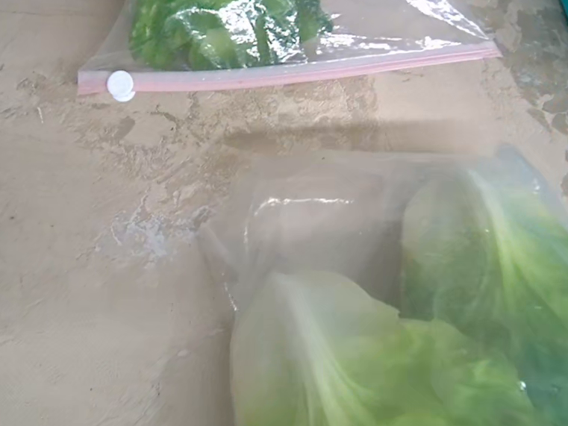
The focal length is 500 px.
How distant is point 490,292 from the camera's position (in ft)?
0.862

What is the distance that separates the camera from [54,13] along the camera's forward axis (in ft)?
1.138

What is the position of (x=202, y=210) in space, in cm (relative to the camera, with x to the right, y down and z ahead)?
(-5.4, -0.2, 32.2)

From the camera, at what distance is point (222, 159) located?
336 mm

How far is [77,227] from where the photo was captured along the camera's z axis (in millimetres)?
303

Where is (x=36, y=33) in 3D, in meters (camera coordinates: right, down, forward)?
(-0.173, -0.117, 0.339)

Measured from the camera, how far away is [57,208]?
304mm

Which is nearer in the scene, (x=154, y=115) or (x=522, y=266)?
(x=522, y=266)

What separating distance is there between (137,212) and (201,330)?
0.262ft

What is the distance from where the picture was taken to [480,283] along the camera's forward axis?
267mm

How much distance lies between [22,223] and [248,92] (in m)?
0.169

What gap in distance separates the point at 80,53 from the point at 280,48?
0.479ft

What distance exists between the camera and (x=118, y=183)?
317 millimetres

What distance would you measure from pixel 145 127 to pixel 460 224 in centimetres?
20.7

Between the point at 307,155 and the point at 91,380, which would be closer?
the point at 91,380

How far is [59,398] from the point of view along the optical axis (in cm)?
27.1

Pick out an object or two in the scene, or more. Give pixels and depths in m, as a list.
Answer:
- table (5, 243): 0.291 m

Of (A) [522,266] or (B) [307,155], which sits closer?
(A) [522,266]
